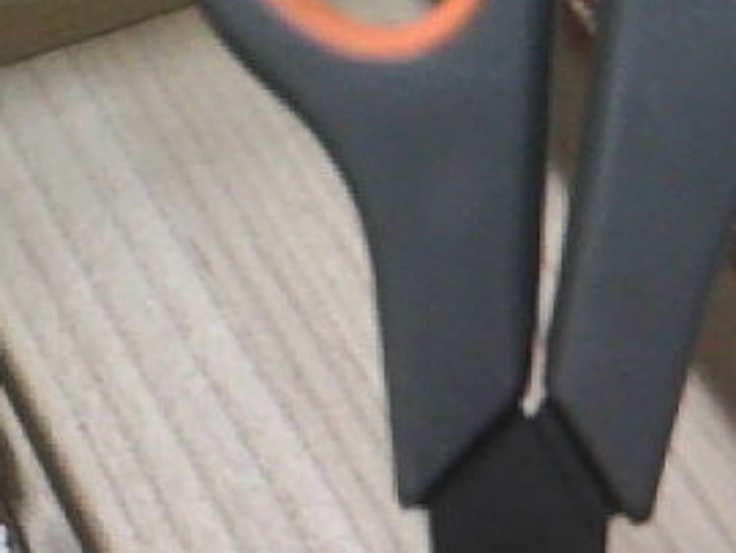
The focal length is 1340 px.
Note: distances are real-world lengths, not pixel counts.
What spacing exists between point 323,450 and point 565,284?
213 millimetres

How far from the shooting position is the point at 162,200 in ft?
1.131

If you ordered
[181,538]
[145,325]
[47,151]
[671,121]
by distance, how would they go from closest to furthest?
[671,121] → [181,538] → [145,325] → [47,151]

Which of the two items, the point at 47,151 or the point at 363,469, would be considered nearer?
the point at 363,469

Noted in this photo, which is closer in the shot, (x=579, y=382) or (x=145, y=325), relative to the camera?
(x=579, y=382)

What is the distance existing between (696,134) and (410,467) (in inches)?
1.30

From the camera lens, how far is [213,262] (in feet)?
1.098

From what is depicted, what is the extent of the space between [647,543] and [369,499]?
0.066 m

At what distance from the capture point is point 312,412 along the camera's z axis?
31.3 cm

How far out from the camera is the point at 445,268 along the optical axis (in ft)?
0.329

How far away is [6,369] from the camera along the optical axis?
0.313 meters

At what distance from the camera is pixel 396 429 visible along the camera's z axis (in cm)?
10.3

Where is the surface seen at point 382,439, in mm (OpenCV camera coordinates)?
(3, 38, 312)

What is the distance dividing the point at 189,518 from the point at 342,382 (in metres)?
0.048

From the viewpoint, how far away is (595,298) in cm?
9.8

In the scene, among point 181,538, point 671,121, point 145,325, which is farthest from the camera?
point 145,325

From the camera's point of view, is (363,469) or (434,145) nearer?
(434,145)

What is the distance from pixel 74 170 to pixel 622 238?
0.876 feet

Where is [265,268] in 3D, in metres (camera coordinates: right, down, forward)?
(-0.025, -0.002, 0.335)

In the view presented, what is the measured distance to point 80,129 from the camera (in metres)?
0.354

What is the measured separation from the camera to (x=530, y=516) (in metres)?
0.102

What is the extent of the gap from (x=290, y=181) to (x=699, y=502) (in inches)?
5.18

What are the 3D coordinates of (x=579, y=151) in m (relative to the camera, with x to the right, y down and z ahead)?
(0.015, -0.009, 0.098)
